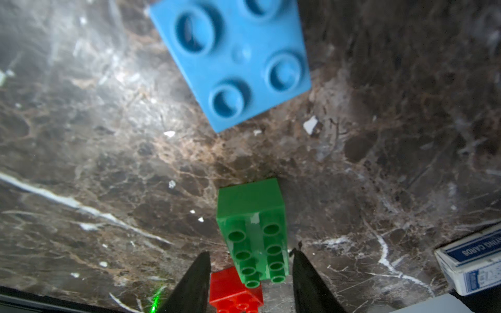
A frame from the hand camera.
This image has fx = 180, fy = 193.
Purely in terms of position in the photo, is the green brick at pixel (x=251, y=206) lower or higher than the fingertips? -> Higher.
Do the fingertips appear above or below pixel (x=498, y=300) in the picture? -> Above.
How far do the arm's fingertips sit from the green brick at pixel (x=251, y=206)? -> 34 millimetres.
